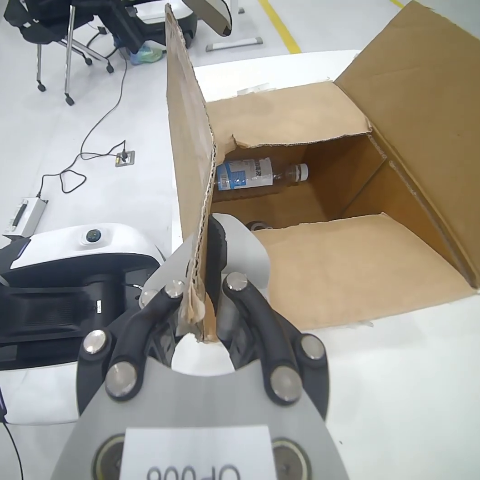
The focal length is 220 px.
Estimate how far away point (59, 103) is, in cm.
164.5
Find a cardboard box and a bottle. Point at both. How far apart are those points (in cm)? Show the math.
Cardboard box: at (397, 220), depth ≈ 21.9 cm
Bottle: at (236, 174), depth ≈ 36.1 cm
Gap in the image plane ≈ 17.7 cm
Depth gap = 36.1 − 21.9 = 14.2 cm
Distance = √(gap in the image plane² + depth gap²) = √(17.7² + 14.2²) = 22.7 cm
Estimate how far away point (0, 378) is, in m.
0.54
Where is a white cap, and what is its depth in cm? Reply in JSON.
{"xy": [302, 167], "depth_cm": 37.3}
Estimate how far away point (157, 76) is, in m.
1.69
